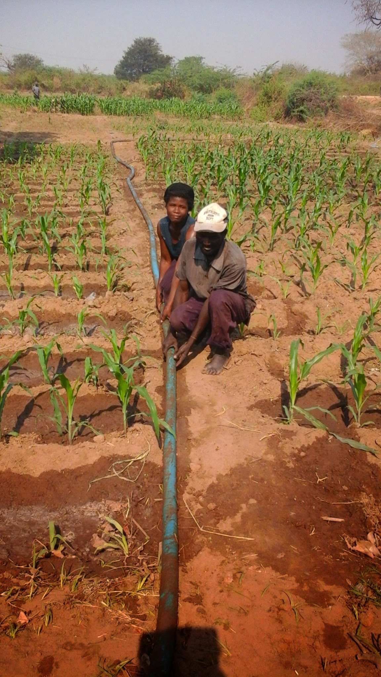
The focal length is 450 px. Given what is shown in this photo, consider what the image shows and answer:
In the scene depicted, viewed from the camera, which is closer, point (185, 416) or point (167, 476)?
point (167, 476)

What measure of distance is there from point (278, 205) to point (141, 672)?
631 cm

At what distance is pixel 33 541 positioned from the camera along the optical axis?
2188 mm

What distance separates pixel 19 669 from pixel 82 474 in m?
0.99

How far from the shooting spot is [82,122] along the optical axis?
16.2m

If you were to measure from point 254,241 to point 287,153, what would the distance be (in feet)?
16.9

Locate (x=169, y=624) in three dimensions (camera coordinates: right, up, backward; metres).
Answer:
(-0.08, -1.08, -1.70)

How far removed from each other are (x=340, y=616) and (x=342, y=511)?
0.59 metres

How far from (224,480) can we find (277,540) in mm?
443

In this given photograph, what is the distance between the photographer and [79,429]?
2.90 metres

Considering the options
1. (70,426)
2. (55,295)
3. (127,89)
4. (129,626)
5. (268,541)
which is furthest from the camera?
(127,89)

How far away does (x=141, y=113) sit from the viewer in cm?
1866

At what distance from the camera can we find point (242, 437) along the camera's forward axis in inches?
108

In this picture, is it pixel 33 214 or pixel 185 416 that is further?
pixel 33 214

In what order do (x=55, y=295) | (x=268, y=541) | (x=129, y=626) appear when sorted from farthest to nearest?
(x=55, y=295) > (x=268, y=541) > (x=129, y=626)

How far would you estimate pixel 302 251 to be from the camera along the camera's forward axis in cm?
503

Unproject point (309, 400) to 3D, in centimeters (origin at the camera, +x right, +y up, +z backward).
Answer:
(83, -43, -313)

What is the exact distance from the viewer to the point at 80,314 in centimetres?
363

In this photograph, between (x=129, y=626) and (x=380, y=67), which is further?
(x=380, y=67)

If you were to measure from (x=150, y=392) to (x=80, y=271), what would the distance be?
227cm

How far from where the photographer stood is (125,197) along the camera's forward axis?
293 inches

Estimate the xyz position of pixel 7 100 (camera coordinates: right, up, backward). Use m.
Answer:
(-7.41, 9.63, -18.14)

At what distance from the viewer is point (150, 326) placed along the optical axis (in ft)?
13.0
